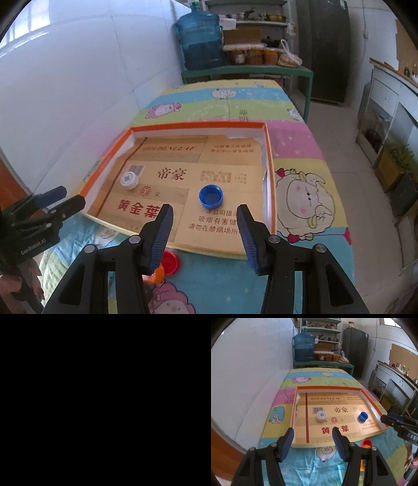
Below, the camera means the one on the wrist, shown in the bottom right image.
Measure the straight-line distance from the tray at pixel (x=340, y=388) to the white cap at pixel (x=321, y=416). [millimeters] I'd say 177 mm.
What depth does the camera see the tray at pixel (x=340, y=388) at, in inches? Roughly 12.6 in from the viewpoint.
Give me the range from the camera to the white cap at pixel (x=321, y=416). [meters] Depth: 0.214 m.
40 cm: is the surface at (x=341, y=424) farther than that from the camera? Nope.
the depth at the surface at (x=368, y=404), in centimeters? That's 27.9 cm.
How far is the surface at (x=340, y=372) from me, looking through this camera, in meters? Its depth is about 0.598 m.
